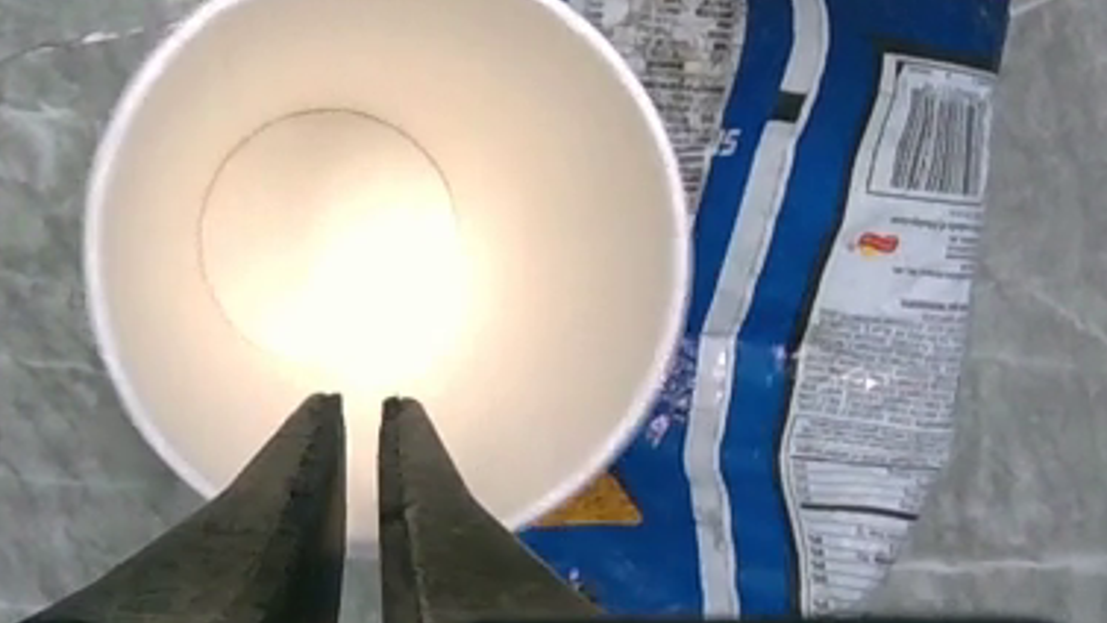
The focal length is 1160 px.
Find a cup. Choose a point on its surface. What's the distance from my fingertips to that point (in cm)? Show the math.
Where the fingertips would meet: pixel (358, 422), depth ≈ 14.9 cm
Cup: pixel (383, 180), depth ≈ 22.0 cm
Forward = object depth - fingertip depth = 22.0 - 14.9 = 7.1 cm
Right of the fingertips ≈ 0.2 cm
Down from the fingertips ≈ -3.7 cm
Total distance = √(forward² + right² + down²) = √(7.1² + 0.2² + (-3.7)²) = 8.0 cm
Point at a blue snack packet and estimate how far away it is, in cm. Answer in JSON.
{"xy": [820, 71], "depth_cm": 31.9}
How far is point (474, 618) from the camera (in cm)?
7.8
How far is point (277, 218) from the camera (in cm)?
21.7
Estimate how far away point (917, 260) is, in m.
0.344
